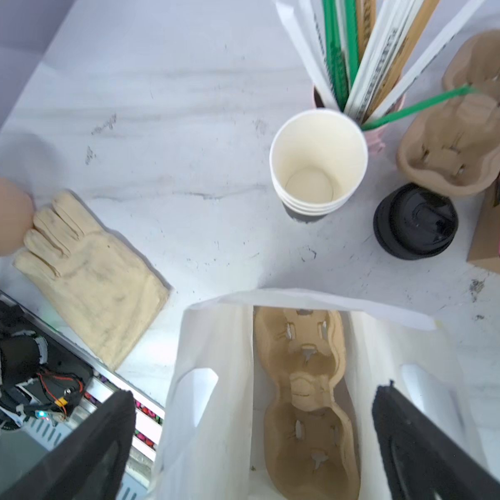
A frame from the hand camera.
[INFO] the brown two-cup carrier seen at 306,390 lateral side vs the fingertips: right
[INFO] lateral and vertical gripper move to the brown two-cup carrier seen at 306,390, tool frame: right 6 cm / down 21 cm
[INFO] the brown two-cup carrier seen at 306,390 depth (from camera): 33 cm
